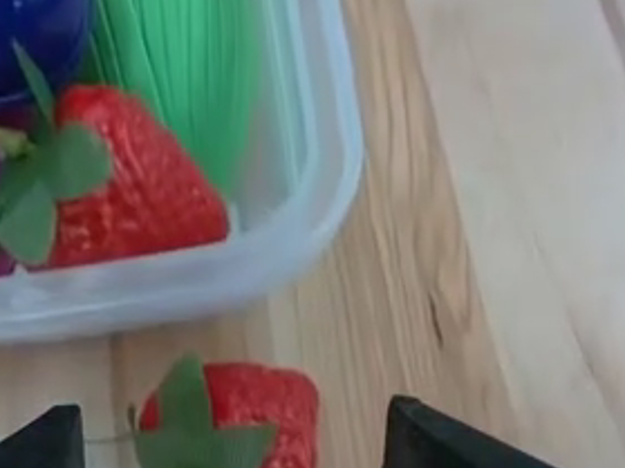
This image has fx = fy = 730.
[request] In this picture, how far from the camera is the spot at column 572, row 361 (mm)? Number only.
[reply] 155
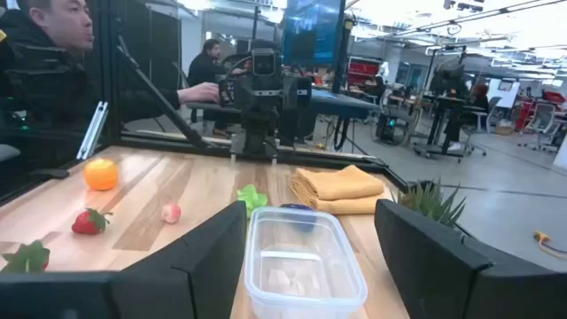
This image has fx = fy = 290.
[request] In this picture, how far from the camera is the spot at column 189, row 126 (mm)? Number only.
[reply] 735
